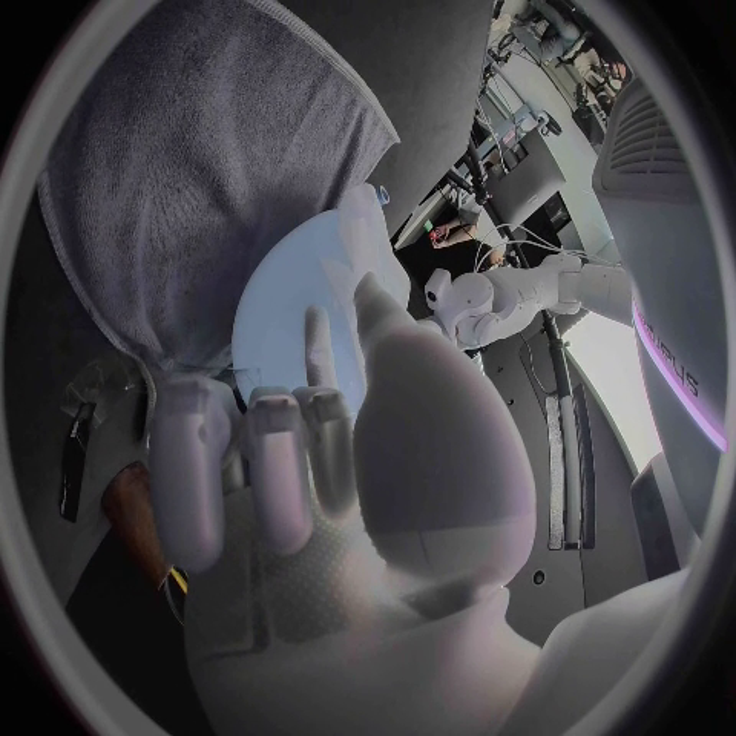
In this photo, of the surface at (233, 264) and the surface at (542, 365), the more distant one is the surface at (542, 365).
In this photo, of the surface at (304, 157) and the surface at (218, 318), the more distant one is the surface at (218, 318).
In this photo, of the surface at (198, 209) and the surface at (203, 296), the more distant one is the surface at (203, 296).
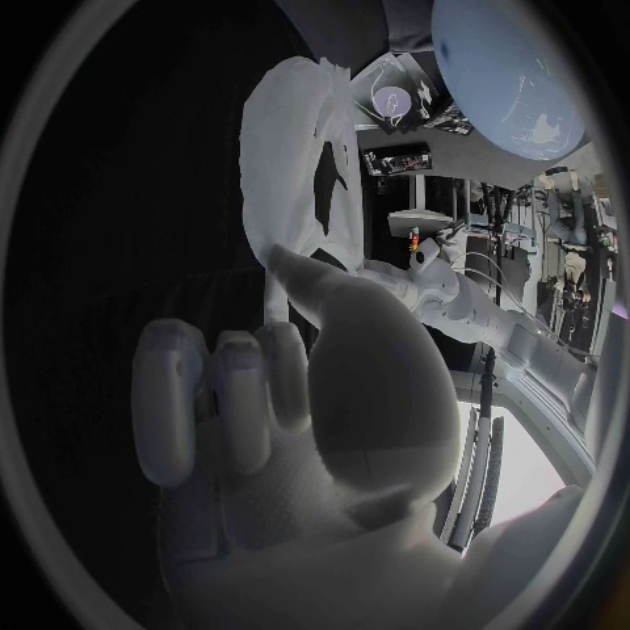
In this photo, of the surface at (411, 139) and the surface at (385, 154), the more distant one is the surface at (385, 154).
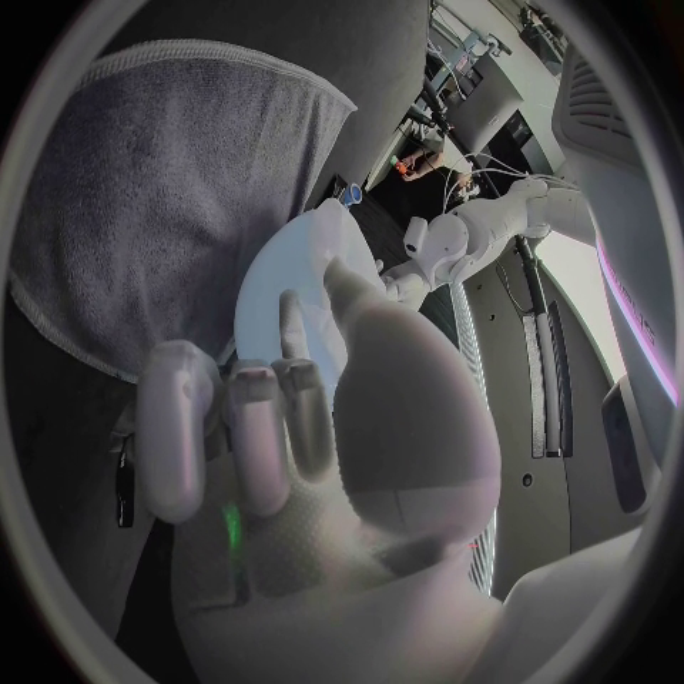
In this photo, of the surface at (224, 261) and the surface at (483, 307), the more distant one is the surface at (483, 307).
